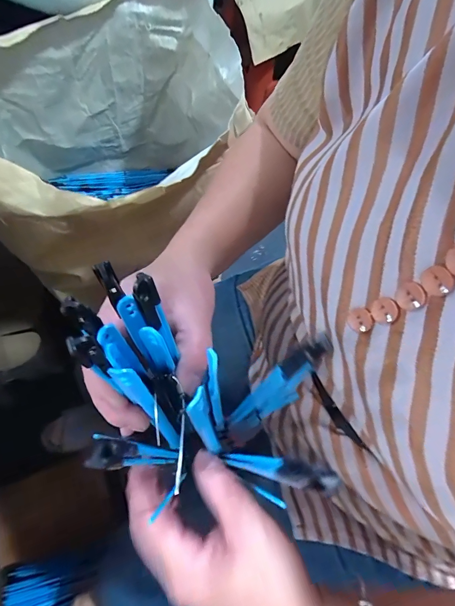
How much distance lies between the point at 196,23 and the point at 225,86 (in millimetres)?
183

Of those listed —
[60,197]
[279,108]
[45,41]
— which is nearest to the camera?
[279,108]

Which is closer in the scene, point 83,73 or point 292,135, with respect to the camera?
point 292,135

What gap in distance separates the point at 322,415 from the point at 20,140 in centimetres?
69.0

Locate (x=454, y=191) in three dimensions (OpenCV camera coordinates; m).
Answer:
(0.086, -0.044, 0.136)

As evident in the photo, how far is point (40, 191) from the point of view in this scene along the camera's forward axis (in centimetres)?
32.0

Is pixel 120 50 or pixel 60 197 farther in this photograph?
pixel 120 50

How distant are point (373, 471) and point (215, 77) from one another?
497mm

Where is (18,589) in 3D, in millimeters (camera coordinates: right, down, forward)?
(-452, 613, 716)

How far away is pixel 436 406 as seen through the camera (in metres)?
0.146

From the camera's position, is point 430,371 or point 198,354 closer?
point 430,371

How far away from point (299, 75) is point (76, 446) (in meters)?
0.768

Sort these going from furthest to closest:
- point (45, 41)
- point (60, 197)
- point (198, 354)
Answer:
point (45, 41)
point (60, 197)
point (198, 354)

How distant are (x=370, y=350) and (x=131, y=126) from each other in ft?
2.334

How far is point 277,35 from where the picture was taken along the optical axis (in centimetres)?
109.8

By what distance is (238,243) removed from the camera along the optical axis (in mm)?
281

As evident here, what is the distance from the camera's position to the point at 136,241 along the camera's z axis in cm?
51.3

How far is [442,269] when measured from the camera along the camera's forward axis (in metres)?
0.138

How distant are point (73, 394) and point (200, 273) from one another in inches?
37.73

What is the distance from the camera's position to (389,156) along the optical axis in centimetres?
15.8

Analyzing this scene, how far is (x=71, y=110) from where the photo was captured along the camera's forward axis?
0.595 metres

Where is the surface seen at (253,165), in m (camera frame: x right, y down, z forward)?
(0.021, -0.122, 0.292)

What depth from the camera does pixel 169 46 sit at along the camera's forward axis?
0.543 meters
